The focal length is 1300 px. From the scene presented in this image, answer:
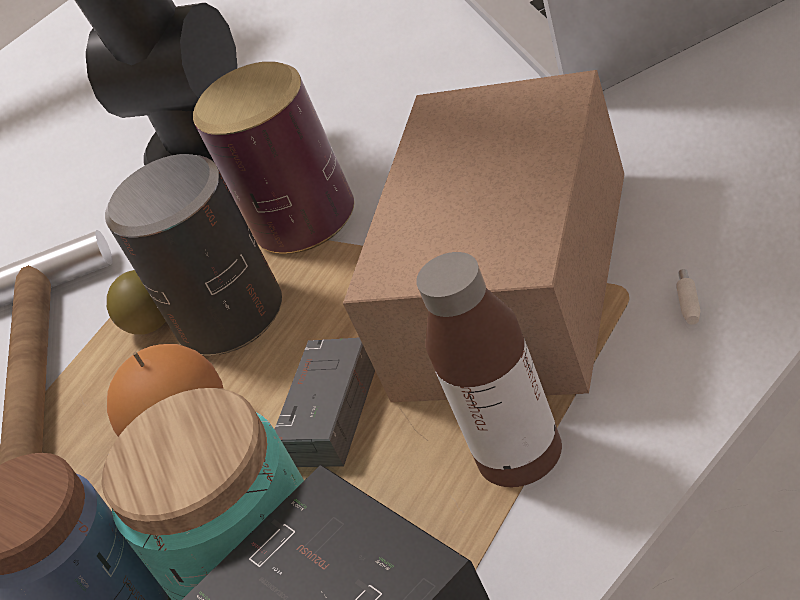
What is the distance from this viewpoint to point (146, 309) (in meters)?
0.834

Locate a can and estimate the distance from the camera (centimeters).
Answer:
(194, 253), 76.5 centimeters

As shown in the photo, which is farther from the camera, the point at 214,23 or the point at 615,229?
the point at 214,23

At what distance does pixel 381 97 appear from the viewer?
983mm

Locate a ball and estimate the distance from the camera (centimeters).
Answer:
(132, 305), 83.2 centimeters

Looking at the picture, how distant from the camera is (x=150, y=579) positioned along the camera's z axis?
2.183 feet

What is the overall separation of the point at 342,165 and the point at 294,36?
211 millimetres

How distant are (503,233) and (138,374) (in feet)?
0.725

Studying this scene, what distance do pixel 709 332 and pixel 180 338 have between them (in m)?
0.328

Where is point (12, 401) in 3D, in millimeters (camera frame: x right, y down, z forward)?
(-242, 64, 813)

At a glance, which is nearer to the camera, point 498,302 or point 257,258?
point 498,302

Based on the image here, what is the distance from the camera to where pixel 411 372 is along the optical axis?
2.355ft

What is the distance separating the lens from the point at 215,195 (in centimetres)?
76.4

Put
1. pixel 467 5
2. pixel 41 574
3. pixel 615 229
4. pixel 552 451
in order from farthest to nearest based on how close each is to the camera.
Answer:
pixel 467 5 → pixel 615 229 → pixel 552 451 → pixel 41 574

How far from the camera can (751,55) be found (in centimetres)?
87.2

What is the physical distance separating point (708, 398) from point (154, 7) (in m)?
0.451

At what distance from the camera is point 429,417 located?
724 millimetres

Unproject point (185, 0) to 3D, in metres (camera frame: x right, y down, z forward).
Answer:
(-0.201, -0.280, 1.216)

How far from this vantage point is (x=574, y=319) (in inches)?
26.78
